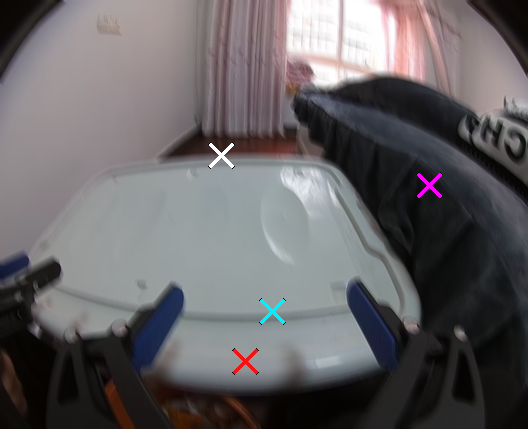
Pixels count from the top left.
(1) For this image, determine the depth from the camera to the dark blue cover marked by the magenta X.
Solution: About 19 centimetres
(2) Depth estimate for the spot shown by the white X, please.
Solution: About 150 centimetres
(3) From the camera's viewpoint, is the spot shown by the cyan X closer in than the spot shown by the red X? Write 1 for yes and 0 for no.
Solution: 0
